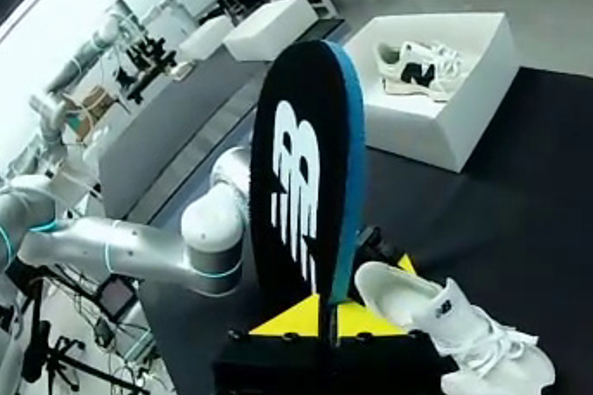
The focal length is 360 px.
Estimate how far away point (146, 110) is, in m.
2.199
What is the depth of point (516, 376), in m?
0.310
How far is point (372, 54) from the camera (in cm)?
88.9
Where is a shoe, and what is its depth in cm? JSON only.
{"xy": [414, 66], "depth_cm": 76.9}
